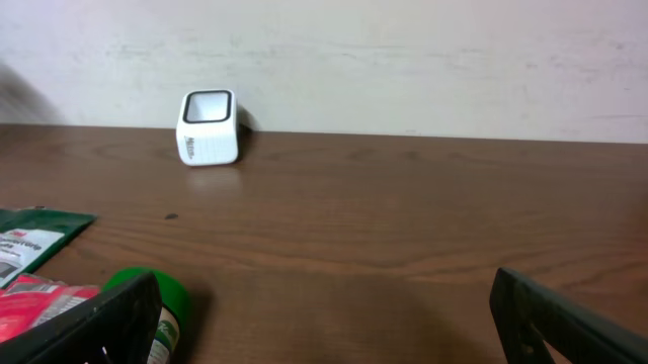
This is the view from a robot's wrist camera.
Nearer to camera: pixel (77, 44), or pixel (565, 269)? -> pixel (565, 269)
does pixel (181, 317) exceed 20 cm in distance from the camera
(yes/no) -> yes
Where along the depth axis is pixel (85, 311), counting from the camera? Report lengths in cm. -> 6.9
